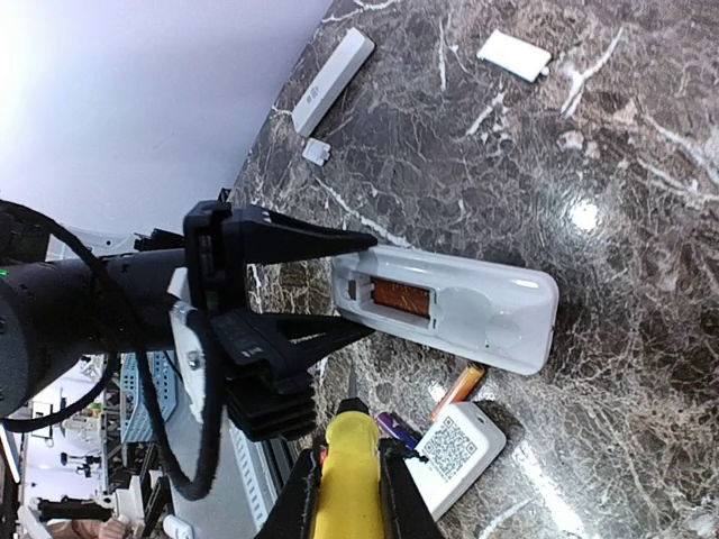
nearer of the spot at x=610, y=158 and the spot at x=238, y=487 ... spot at x=610, y=158
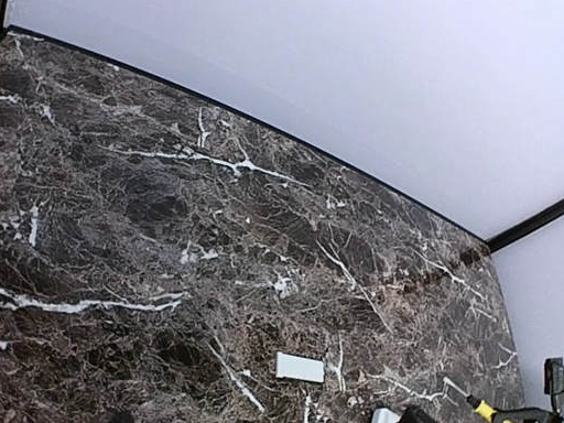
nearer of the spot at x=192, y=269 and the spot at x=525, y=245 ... spot at x=192, y=269
